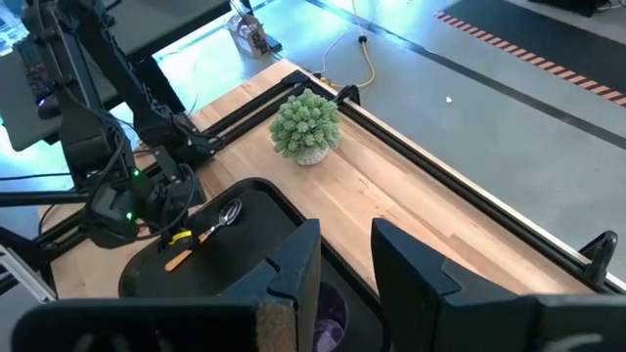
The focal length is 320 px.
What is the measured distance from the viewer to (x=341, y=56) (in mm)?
2369

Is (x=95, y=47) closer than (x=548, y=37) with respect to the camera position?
Yes

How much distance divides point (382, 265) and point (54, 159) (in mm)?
1100

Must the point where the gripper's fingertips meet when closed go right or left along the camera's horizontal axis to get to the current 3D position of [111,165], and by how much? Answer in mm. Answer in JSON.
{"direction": "left", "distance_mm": 301}

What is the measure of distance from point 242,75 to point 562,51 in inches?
85.71

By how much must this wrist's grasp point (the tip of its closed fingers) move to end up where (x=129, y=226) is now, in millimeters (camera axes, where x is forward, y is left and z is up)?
(333, 277, -51)

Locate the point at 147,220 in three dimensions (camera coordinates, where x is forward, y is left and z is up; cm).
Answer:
(50.7, 27.6, -7.0)

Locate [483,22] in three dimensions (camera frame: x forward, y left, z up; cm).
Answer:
(230.3, -120.1, 113.2)

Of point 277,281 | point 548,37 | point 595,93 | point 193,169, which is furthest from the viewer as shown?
point 548,37

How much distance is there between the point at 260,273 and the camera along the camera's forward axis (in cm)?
6.7

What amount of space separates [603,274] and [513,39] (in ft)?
7.125

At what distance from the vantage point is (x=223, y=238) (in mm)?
645

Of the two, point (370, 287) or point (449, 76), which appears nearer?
point (370, 287)

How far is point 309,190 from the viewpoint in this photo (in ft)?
2.235

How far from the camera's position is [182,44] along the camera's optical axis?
2852mm

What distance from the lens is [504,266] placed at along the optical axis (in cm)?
52.5

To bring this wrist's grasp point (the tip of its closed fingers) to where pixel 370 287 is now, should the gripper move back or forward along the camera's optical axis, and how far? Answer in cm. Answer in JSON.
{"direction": "forward", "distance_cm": 41.7}

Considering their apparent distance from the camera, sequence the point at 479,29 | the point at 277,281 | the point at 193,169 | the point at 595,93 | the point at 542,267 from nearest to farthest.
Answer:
the point at 277,281, the point at 542,267, the point at 193,169, the point at 595,93, the point at 479,29

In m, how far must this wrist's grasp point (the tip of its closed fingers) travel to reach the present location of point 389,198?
0.543

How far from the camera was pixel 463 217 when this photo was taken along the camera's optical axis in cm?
58.7

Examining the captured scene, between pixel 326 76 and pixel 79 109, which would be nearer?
pixel 79 109

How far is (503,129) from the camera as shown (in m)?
1.723

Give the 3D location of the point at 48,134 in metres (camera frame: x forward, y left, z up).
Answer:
(0.866, 0.748, 0.117)

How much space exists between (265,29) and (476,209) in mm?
2696

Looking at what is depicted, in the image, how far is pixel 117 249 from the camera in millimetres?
670

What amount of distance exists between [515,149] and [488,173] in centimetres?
22.3

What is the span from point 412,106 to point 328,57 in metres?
0.820
